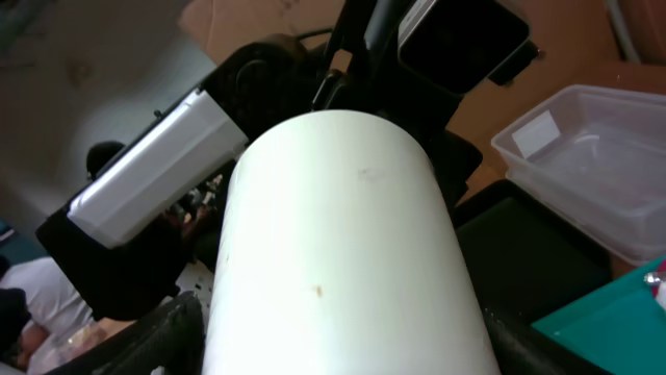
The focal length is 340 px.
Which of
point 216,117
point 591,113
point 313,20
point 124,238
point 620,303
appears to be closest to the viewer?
point 216,117

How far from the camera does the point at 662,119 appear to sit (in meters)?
0.49

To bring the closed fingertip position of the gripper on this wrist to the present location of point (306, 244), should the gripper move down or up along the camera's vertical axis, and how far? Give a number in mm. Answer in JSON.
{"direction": "up", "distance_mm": 23}

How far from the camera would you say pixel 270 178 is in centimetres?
8.7

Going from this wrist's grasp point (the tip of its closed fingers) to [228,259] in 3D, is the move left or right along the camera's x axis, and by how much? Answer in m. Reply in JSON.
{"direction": "left", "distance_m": 0.024}

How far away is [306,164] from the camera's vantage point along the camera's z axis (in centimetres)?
8.7

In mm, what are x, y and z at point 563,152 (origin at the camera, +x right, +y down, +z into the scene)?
(462, -66, 663)

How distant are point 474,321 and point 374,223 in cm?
3.0

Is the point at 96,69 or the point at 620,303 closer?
the point at 620,303

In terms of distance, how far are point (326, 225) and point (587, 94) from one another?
710mm

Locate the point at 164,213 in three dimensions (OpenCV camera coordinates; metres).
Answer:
(-0.181, 0.029, 0.368)

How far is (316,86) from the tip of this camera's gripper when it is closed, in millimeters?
169

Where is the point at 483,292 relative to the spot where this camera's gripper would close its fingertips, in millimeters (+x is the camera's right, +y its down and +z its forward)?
(248, 136, 448)

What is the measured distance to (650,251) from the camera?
0.40 metres

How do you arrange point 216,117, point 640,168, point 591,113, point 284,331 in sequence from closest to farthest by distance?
point 284,331
point 216,117
point 640,168
point 591,113

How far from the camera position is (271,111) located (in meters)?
0.24

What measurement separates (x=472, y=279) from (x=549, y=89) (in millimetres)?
559

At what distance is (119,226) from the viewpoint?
0.983 ft

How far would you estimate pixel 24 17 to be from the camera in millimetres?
2552

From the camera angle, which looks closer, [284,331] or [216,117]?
[284,331]

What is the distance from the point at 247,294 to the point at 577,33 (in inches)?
38.70

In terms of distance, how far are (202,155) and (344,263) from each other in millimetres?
225

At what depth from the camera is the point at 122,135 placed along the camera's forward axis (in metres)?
2.89

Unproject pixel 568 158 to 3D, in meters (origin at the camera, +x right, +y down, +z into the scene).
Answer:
(0.461, -0.053, 0.646)

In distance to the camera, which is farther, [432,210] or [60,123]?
[60,123]

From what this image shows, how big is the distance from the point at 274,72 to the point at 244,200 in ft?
0.52

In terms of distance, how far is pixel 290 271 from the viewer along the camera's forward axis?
2.71 inches
